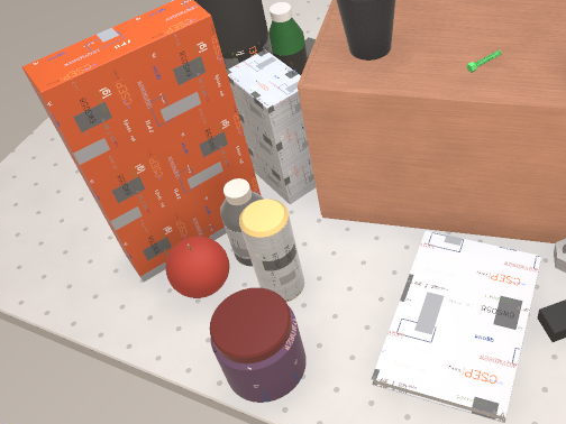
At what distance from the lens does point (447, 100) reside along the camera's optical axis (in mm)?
696

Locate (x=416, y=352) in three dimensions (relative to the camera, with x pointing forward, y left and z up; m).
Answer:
(0.743, -0.144, -0.153)

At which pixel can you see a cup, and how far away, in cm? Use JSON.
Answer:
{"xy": [367, 15], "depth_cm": 70.3}

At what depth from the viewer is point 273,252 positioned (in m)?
0.753

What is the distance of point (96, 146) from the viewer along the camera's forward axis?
0.725 meters

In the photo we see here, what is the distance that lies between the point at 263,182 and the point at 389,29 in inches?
12.28

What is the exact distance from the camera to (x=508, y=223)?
81.4cm

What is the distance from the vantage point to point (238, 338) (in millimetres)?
695

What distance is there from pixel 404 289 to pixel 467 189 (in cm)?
13.8

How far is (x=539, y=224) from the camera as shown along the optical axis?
31.49 inches

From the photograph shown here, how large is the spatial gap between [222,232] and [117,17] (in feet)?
6.419

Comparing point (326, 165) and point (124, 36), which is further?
point (326, 165)

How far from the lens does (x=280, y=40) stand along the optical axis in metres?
0.980

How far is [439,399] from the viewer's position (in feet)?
2.336

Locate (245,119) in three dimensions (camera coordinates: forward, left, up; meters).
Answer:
(0.885, 0.047, 0.117)

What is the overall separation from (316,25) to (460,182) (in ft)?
1.698
